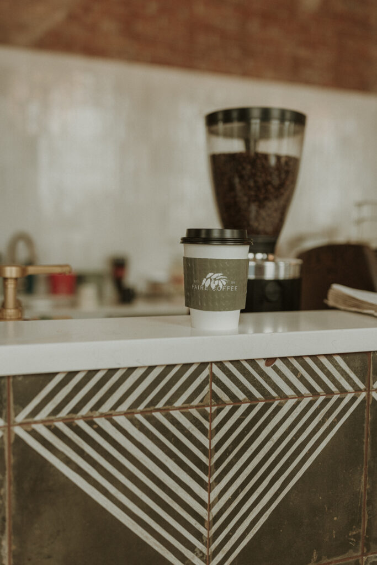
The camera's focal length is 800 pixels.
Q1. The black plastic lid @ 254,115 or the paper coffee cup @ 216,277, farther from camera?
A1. The black plastic lid

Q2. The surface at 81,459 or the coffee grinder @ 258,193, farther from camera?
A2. The coffee grinder @ 258,193

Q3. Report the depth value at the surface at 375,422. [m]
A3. Approximately 1.11 meters

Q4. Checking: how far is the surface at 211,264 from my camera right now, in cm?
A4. Approximately 105 centimeters

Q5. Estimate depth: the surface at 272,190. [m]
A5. Approximately 1.32 meters

